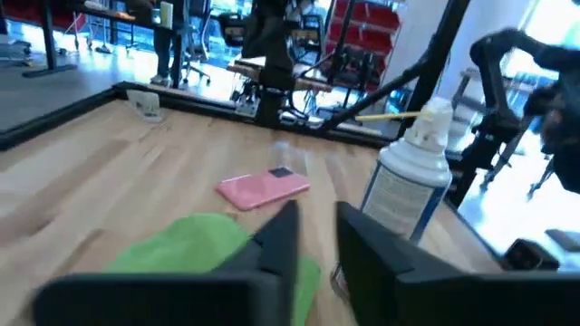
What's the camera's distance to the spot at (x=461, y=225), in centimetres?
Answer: 48.9 centimetres
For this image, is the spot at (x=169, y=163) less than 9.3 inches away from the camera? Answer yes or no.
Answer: no
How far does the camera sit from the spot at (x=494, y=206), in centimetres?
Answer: 234.1 centimetres
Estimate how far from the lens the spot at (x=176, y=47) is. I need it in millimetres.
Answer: 2924 millimetres
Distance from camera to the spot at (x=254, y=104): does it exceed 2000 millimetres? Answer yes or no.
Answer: no
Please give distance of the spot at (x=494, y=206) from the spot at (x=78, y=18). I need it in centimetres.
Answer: 447.7 centimetres
